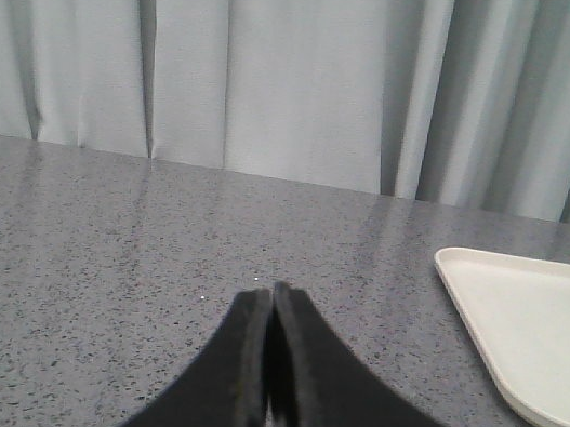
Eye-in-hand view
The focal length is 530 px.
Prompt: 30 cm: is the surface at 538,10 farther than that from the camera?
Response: yep

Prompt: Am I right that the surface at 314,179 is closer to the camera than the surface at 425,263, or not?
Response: nope

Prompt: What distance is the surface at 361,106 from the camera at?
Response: Depth: 60.8 cm.

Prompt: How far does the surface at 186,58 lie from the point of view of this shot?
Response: It's roughly 58.2 cm from the lens.

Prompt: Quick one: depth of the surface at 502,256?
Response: The camera is 45.7 cm from the surface at 502,256.

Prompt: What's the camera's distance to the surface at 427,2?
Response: 57.9 cm or so.

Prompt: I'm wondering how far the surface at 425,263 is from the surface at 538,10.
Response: Just about 35.5 cm.

